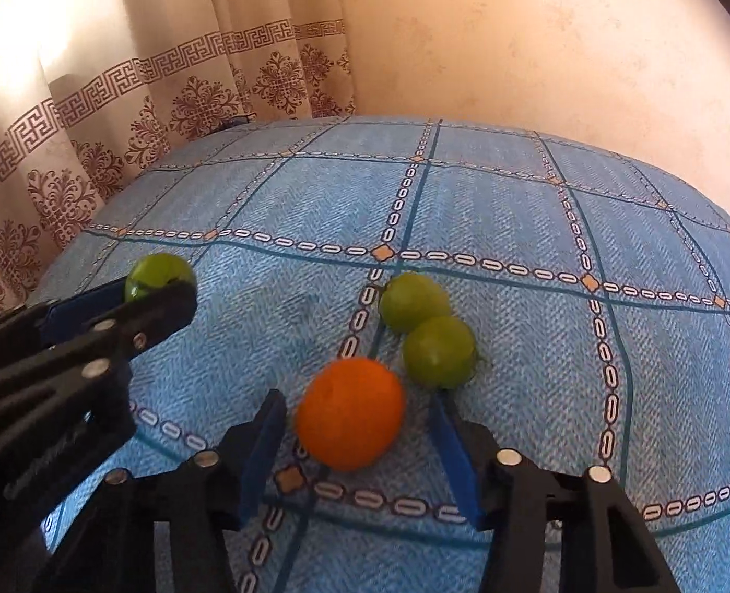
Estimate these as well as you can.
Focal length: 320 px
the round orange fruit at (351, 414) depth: 9.8 centimetres
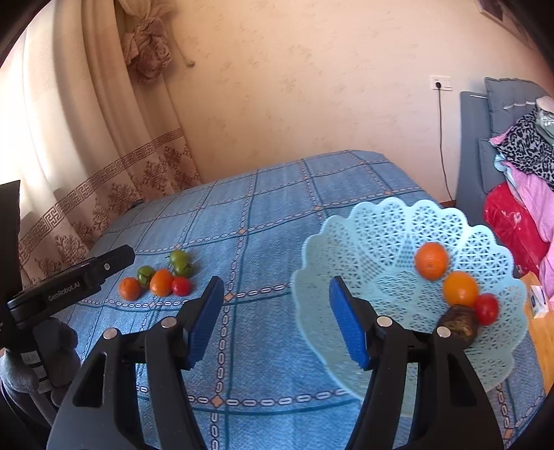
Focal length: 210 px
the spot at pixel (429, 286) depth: 16.9 centimetres
